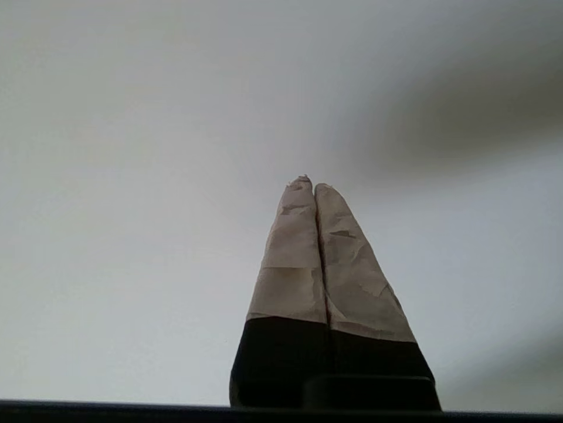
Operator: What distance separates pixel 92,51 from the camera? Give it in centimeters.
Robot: From the viewpoint of this photo, pixel 92,51 is 46 centimeters away.
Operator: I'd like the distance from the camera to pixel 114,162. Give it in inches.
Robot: Pixel 114,162 is at a depth of 19 inches.
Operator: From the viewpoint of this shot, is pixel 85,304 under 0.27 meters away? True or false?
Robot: false
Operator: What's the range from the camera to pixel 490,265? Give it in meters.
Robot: From the viewpoint of this photo, pixel 490,265 is 0.52 meters away.
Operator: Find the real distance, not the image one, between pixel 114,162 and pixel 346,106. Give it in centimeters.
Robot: The distance of pixel 114,162 from pixel 346,106 is about 30 centimeters.
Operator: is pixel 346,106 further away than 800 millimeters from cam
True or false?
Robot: false
